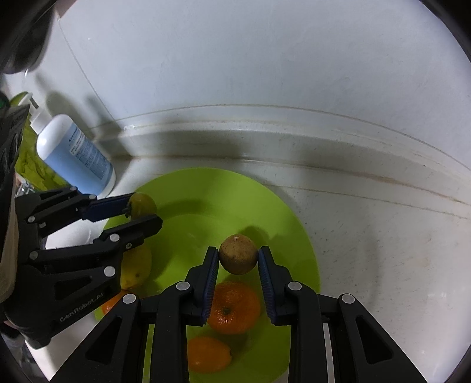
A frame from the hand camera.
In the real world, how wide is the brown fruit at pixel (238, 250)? About 3 centimetres.
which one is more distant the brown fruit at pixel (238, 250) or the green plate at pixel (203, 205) The green plate.
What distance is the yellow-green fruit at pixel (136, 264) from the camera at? About 12 centimetres.
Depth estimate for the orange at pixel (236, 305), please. About 10 centimetres.
